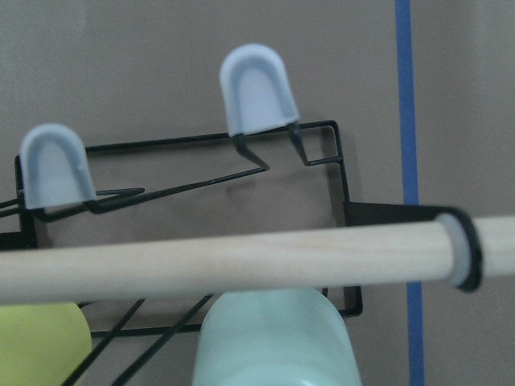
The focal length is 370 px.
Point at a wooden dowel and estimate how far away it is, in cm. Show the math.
Pixel: (401, 252)
Edges: (224, 237), (227, 290)
Size in the image = √((227 - 224)² + (290 - 237)²) = 53 px
Actual size ≈ 1.2 cm
Depth = focal length · actual size / size in the image = 370 · 1.2 / 53 = 8.4 cm
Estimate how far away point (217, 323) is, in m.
0.158
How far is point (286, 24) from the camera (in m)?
0.266
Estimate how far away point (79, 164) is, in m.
0.112
